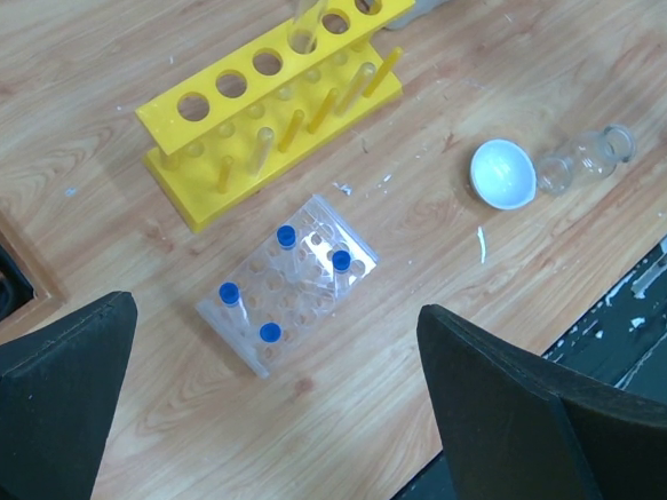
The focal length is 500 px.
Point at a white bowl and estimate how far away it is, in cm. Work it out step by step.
Location: (501, 167)
Edges: (503, 140), (503, 209)
Apparent span = 209 - 140 = 69 px
True span ≈ 6.5 cm
Depth = focal length * true span / apparent span = 500 * 6.5 / 69 = 47.1 cm
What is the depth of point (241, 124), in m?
0.420
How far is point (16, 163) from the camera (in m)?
0.397
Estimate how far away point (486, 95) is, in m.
0.481
